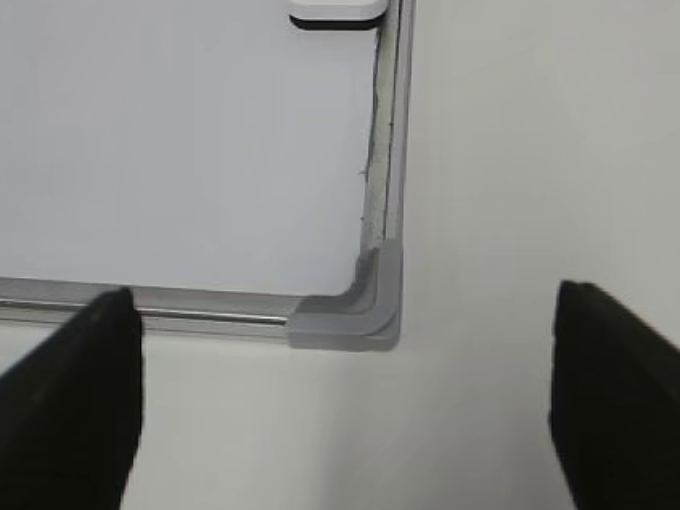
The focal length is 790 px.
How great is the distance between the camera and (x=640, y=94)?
42.0cm

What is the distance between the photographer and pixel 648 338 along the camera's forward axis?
0.102 m

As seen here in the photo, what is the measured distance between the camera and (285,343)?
36.6cm

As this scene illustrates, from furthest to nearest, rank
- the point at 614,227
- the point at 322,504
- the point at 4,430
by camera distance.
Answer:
the point at 614,227 → the point at 322,504 → the point at 4,430

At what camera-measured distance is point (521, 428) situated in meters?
0.342

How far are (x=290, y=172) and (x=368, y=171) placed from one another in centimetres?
4.0

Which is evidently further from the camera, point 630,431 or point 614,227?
point 614,227

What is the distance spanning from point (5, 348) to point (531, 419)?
238mm

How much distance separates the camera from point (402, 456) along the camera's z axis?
1.115ft

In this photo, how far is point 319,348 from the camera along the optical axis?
1.191ft

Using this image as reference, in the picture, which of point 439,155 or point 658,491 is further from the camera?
point 439,155

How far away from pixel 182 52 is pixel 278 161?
0.328 feet

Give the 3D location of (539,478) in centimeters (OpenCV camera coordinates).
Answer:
(8.1, 9.0, 33.2)

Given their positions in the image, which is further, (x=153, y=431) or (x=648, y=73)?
(x=648, y=73)

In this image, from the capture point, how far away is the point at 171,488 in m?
0.340

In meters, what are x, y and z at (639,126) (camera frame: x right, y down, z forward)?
(0.157, -0.068, 0.410)

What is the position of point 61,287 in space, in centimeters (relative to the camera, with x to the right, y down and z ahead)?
(-13.1, 1.5, 37.8)

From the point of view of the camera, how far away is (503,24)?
450mm

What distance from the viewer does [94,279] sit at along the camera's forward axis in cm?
38.1

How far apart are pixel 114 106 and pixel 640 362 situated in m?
0.384

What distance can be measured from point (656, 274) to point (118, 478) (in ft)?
1.031

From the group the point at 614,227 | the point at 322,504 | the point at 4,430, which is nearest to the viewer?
the point at 4,430

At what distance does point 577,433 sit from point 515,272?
26.9 cm
